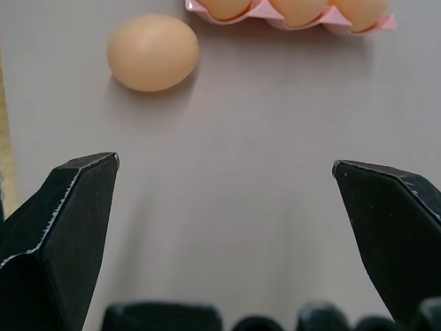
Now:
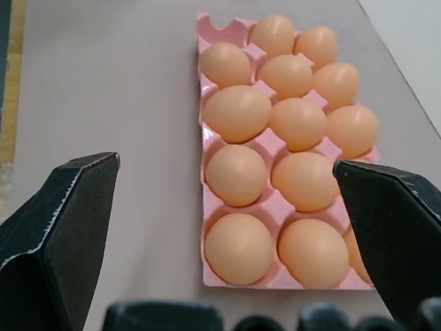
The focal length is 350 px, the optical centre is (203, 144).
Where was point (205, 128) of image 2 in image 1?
out of view
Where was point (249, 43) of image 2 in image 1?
out of view
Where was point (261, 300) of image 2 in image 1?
[245, 45]
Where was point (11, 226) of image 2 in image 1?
on the gripper
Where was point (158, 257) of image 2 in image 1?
[141, 4]
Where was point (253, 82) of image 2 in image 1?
out of view
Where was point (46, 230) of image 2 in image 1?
on the gripper
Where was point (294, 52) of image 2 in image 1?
out of view
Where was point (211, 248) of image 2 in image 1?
out of view
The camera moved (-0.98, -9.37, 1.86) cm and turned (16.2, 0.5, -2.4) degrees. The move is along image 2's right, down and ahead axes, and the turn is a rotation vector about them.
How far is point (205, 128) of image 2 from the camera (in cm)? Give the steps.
In image 1: out of view, so can't triangulate
Estimated depth: about 23.6 cm
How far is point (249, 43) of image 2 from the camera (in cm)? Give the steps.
In image 1: out of view, so can't triangulate
Estimated depth: about 30.9 cm
